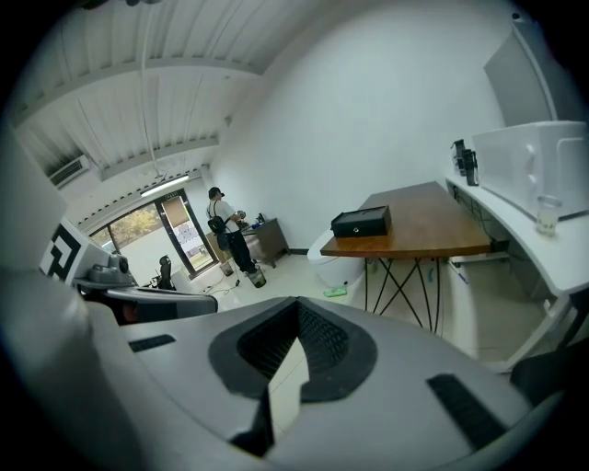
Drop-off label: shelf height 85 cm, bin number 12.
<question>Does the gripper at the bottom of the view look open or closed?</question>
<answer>It can't be told for certain, because the gripper's jaws are not clearly visible.</answer>
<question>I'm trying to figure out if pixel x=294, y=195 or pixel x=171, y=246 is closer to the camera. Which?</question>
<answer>Pixel x=294, y=195</answer>
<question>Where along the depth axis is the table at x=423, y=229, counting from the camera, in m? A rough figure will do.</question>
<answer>Around 0.4 m</answer>
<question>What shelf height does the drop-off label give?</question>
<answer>The label gives a shelf height of 85 cm.</answer>
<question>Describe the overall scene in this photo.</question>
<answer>This is a fisheye view of a white-walled room with a slanted, ribbed ceiling. A wooden-topped table with a black case on it stands near a white counter, and someone wearing a dark cap stands toward the back. Glass doors or windows at the far end let in daylight.</answer>
